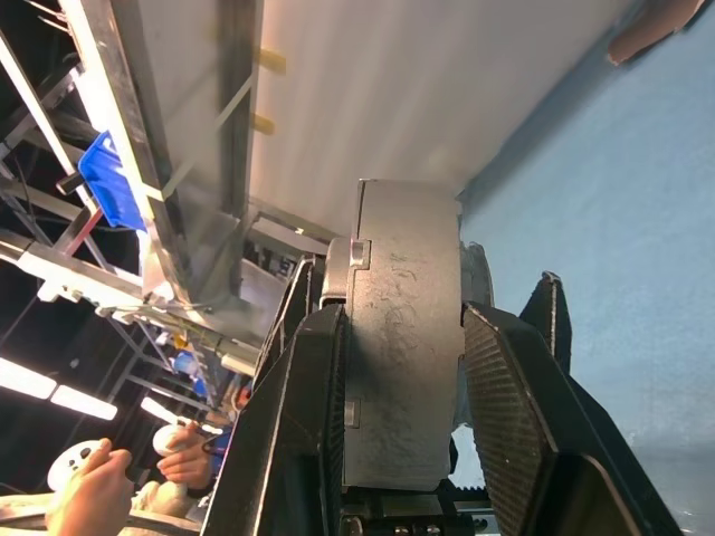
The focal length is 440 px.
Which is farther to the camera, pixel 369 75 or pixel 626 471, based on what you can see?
pixel 369 75

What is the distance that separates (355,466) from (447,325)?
0.127ft

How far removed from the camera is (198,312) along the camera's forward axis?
3.191ft

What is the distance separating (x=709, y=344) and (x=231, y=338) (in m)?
0.91

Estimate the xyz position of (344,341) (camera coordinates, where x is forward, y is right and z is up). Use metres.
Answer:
(0.091, -0.001, -0.015)

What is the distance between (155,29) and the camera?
0.41m

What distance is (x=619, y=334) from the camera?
0.33 m

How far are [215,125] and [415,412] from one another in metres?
0.65

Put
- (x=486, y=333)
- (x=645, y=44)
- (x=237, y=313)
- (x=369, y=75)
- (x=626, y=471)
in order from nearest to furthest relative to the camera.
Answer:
(x=626, y=471) → (x=486, y=333) → (x=645, y=44) → (x=369, y=75) → (x=237, y=313)

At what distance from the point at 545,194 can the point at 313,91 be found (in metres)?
0.49

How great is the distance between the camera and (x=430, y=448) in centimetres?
9.6

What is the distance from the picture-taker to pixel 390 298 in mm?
98

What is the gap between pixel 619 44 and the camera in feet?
1.70

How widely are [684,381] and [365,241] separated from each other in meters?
0.26

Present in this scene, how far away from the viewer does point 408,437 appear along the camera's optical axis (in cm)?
9.6

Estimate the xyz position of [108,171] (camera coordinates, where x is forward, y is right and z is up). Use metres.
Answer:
(0.638, -0.353, 0.141)

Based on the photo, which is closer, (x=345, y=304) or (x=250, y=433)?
(x=250, y=433)

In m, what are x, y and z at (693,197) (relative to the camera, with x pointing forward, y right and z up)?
(0.315, 0.249, 0.051)

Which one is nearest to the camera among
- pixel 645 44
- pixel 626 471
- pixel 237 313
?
pixel 626 471

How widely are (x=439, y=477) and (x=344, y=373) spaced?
35mm

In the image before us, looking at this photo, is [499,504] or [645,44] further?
[645,44]

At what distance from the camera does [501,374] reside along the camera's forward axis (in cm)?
7.4

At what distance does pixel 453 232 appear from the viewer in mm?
106
